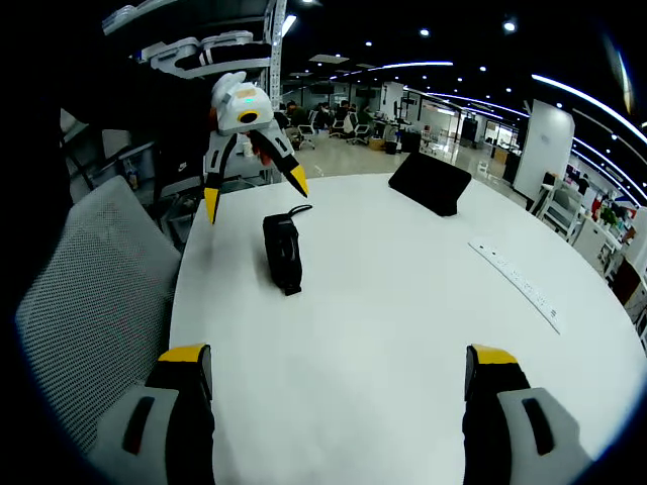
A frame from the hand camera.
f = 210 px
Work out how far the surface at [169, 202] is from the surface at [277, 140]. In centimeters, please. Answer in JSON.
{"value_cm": 146.6}
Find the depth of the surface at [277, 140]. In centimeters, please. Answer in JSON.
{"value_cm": 28.2}
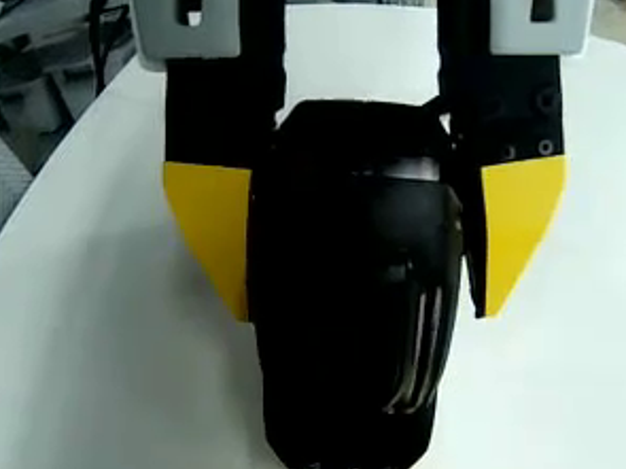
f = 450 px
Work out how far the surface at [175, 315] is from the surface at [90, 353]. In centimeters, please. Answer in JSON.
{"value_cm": 3.8}
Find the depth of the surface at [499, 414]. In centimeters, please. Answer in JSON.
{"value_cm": 13.2}
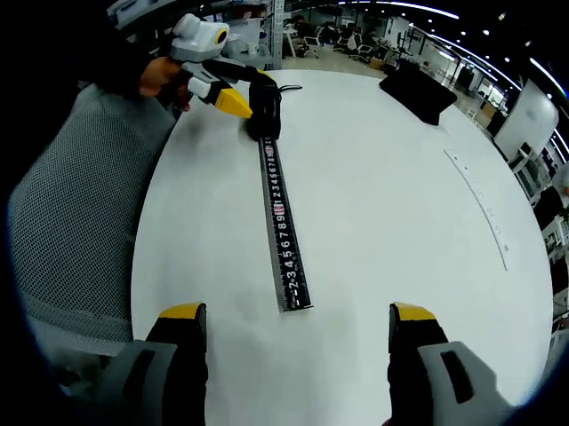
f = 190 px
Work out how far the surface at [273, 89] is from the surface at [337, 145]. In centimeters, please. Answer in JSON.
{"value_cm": 12.9}
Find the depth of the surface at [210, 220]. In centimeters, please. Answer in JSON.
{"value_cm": 19.8}
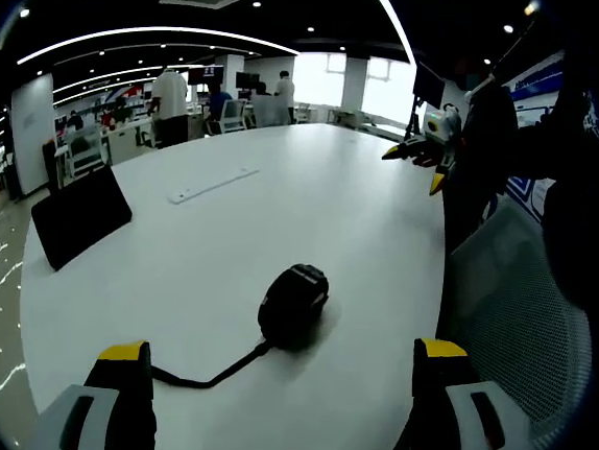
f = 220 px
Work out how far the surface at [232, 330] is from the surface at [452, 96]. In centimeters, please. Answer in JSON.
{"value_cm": 602.4}
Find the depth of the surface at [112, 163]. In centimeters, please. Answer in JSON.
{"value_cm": 227.9}
